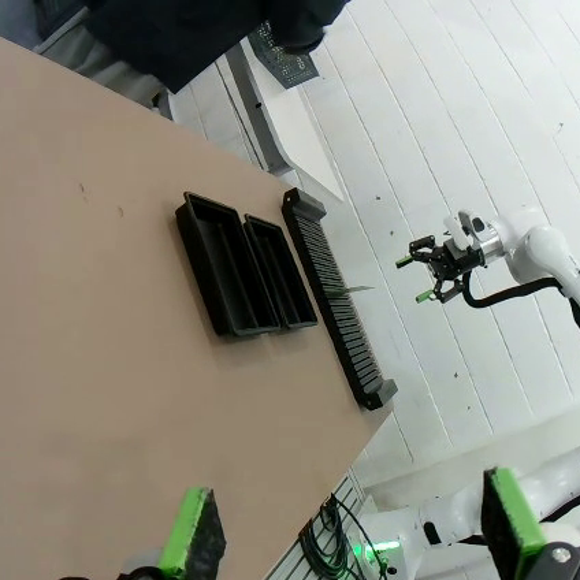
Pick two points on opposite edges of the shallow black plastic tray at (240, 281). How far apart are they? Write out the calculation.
Real size ≈ 19.3 cm
Edges: (197, 196), (250, 334)
Size in the image = √((250 - 197)² + (334 - 196)²) = 148 px
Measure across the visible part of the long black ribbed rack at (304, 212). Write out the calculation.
Real size ≈ 48.0 cm
Edges: (293, 189), (381, 407)
Size in the image = √((381 - 293)² + (407 - 189)²) = 235 px
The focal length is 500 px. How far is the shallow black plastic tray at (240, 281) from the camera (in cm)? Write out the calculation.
Distance = focal length · real size / size in the image = 500 · 19.3 / 148 = 65.2 cm
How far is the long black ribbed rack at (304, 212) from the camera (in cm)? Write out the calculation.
Distance = focal length · real size / size in the image = 500 · 48.0 / 235 = 102.1 cm
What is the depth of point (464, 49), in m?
2.04
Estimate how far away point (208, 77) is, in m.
2.32
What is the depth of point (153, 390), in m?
0.42
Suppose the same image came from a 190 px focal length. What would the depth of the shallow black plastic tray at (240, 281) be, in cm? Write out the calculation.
Distance = focal length · real size / size in the image = 190 · 19.3 / 148 = 24.8 cm
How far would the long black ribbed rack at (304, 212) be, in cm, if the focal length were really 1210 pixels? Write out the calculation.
Distance = focal length · real size / size in the image = 1210 · 48.0 / 235 = 247.1 cm
